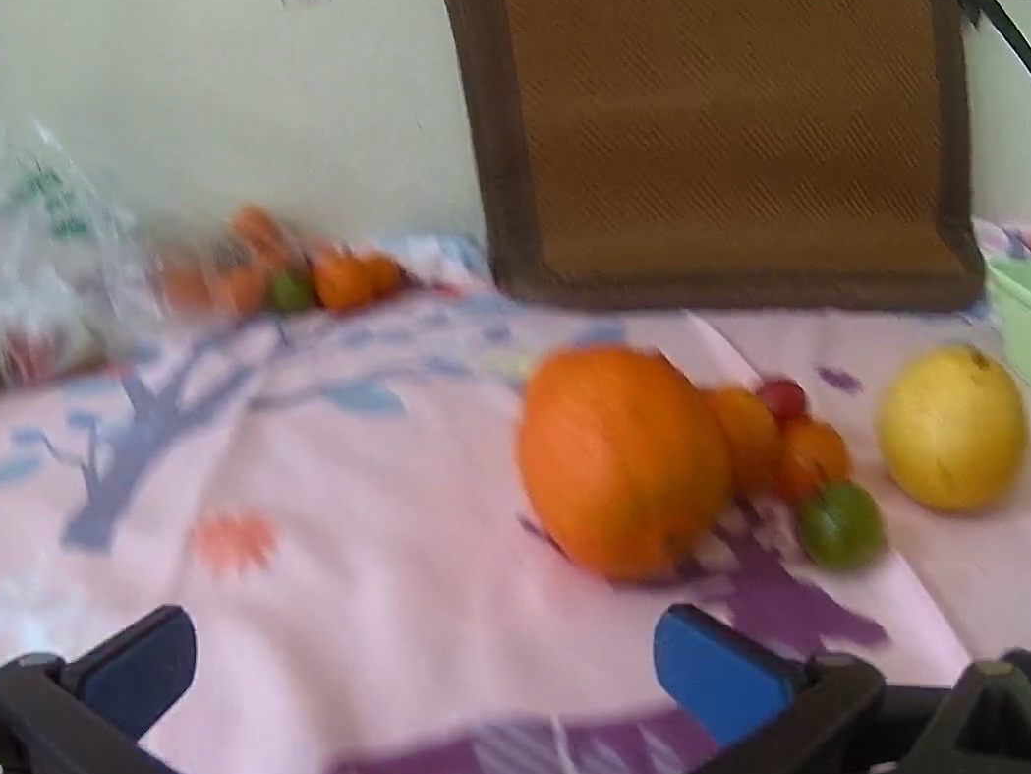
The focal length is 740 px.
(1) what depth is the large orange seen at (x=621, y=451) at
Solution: Looks like 7.5 in.
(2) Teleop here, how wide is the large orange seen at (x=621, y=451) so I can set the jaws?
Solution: About 2.4 in.
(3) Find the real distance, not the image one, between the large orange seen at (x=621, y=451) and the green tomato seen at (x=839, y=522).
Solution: The distance is about 3.1 in.
